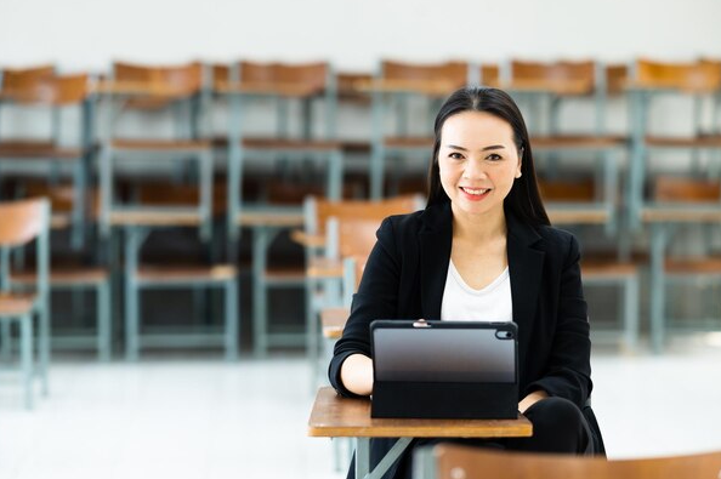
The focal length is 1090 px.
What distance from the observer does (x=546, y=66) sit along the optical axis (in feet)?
23.2

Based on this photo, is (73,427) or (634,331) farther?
(634,331)

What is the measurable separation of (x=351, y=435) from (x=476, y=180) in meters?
0.60

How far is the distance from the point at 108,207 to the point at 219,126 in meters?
1.57

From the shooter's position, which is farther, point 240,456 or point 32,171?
point 32,171

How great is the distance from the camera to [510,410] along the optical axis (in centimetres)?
162

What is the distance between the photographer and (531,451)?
1763mm

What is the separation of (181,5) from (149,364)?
2.63 m

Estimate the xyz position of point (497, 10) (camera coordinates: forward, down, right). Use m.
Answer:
(7.54, -1.59, 0.95)

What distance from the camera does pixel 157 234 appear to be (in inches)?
283

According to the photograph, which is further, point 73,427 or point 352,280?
point 73,427

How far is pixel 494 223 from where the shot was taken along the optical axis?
209 cm

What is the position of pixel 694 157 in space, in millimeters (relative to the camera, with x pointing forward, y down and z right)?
(7448, -565, 2289)

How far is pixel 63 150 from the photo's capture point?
20.9 feet

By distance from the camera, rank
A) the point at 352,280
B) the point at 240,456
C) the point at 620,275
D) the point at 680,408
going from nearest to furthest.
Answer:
1. the point at 352,280
2. the point at 240,456
3. the point at 680,408
4. the point at 620,275

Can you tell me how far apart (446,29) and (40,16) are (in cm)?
274

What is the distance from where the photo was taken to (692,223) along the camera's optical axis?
752cm

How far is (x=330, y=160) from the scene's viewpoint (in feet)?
20.5

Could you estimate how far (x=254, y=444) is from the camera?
4212mm

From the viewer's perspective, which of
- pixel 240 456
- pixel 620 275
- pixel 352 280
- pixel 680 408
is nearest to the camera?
pixel 352 280

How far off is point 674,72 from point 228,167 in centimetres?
293

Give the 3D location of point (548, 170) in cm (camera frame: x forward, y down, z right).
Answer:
(730, -46, 126)

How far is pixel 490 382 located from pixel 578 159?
6062 mm
